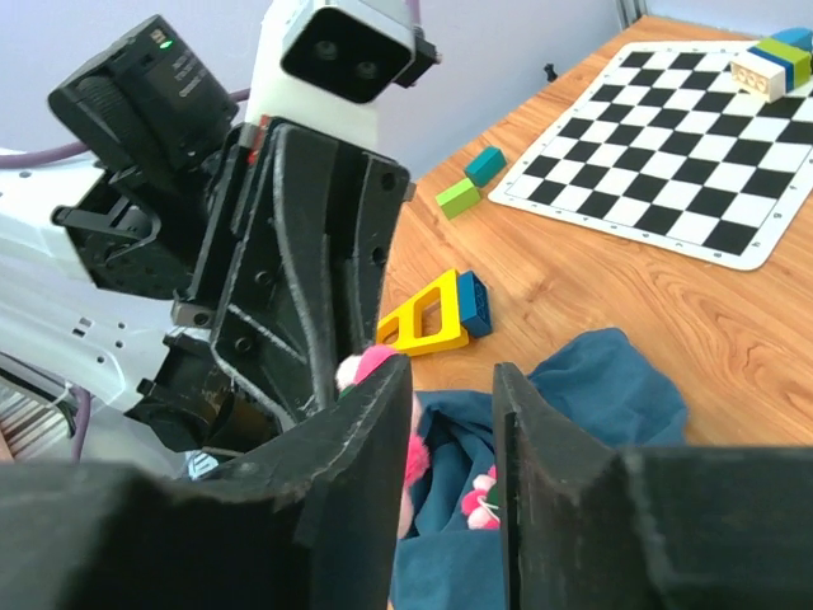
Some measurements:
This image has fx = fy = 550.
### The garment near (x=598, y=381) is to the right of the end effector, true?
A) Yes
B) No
A) Yes

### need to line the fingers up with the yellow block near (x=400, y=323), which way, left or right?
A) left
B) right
A) left

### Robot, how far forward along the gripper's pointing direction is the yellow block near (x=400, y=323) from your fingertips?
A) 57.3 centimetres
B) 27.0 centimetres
B) 27.0 centimetres

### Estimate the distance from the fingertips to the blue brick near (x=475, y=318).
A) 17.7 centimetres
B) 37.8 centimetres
B) 37.8 centimetres

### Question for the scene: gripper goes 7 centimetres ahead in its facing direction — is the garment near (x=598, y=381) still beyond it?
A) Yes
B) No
A) Yes

